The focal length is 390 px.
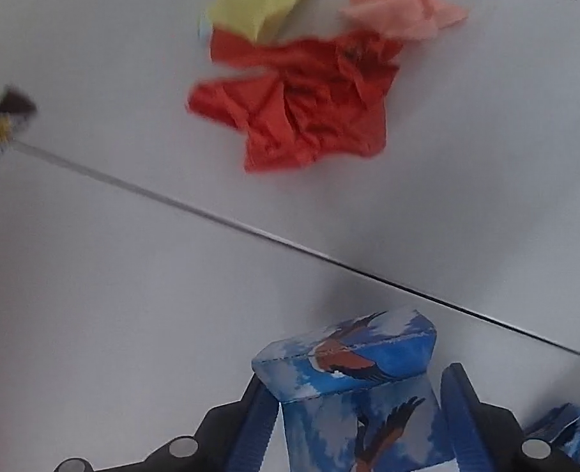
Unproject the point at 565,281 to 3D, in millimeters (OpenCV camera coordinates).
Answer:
(115, 17, 136)

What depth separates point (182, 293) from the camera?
0.156 m

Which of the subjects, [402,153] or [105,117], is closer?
[402,153]

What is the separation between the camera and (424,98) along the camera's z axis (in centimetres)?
15.5

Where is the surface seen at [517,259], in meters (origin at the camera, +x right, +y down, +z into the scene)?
(0.092, 0.008, 0.140)

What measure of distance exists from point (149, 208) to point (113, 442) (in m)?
0.107

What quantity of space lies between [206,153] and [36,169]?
0.333ft

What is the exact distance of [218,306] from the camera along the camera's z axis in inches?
6.04

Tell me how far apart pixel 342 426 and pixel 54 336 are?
14.9 cm

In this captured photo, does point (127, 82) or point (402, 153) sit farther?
point (127, 82)

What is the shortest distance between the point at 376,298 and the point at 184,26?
0.161m

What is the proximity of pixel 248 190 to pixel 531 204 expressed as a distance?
0.118 metres

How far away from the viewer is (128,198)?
0.165m

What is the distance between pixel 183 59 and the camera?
6.78 inches

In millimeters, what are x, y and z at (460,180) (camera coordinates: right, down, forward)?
(68, -24, 148)

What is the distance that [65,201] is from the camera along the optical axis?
17.1 centimetres

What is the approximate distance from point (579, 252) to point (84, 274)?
0.221 meters

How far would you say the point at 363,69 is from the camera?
0.121 metres

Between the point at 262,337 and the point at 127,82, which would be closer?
the point at 262,337

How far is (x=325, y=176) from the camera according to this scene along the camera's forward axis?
0.508ft

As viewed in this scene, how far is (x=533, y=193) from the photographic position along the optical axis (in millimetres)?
143
